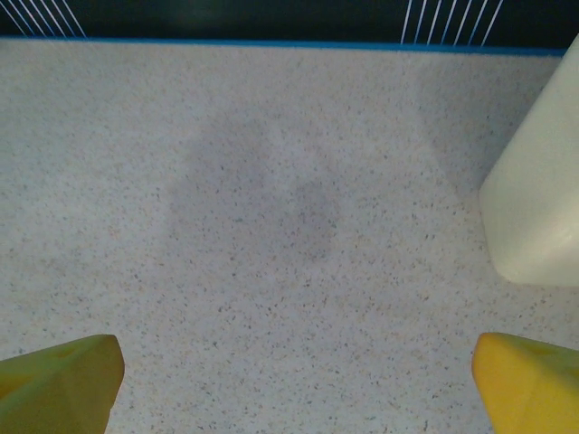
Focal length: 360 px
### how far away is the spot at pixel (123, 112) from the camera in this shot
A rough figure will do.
About 471 millimeters from the camera.

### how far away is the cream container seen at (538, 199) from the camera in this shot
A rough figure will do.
About 255 millimeters from the camera.

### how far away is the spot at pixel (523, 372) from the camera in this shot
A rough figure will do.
About 74 millimeters from the camera.

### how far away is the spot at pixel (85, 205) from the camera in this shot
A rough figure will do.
About 407 millimeters from the camera.

